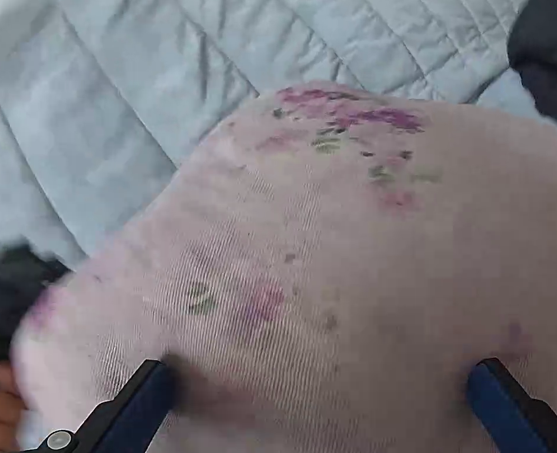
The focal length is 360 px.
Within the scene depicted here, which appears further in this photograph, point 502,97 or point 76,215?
point 502,97

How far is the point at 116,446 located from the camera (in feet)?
0.23

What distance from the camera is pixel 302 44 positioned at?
1.465 feet

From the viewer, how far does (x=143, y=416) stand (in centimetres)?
8.5

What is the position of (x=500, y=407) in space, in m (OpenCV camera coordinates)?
(0.058, 0.048, 0.074)

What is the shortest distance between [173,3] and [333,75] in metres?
0.24

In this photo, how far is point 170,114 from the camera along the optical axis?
1.250 ft

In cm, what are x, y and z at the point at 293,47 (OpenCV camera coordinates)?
(1.4, -23.9, 44.2)

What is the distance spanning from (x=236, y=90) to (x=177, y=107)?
0.236 ft

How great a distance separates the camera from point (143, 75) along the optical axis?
0.38 meters

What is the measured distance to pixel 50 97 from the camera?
0.34m

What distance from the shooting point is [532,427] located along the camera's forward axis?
59mm

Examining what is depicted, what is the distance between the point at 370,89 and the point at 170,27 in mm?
283

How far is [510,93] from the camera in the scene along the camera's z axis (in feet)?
1.72

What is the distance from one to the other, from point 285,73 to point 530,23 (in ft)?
1.26

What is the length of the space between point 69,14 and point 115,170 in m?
0.24

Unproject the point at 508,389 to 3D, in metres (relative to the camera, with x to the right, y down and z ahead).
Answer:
(0.061, 0.043, 0.075)

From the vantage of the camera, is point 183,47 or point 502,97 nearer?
point 183,47

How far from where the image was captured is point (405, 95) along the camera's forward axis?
49.5 centimetres

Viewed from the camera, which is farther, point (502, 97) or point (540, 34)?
point (502, 97)

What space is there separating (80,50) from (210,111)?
0.19 meters
